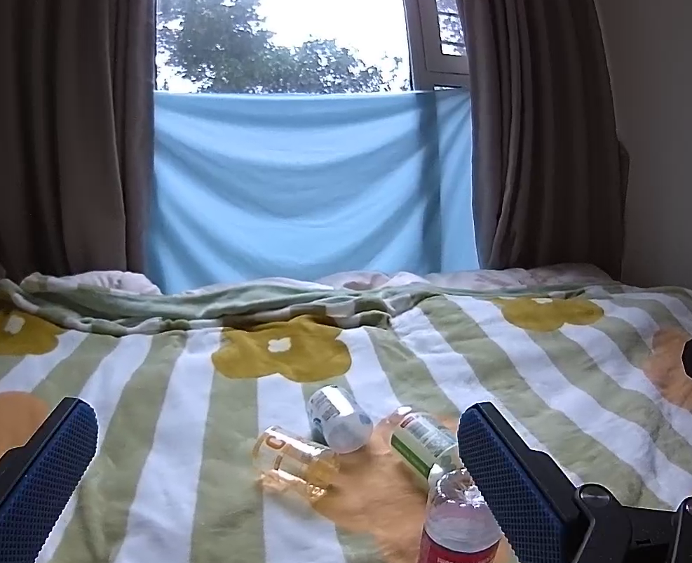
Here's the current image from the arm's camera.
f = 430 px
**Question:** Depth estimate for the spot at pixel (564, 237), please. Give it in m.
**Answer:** Approximately 1.361 m.

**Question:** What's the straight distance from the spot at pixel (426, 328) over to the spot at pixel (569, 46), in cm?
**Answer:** It comes to 114.8 cm.

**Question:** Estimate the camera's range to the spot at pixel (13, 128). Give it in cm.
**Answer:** I'd say 89.2 cm.

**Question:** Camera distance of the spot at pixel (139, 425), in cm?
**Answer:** Maybe 51.4 cm.

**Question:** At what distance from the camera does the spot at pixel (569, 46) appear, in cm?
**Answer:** I'd say 119.0 cm.

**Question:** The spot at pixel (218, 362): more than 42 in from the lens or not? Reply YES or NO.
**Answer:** NO

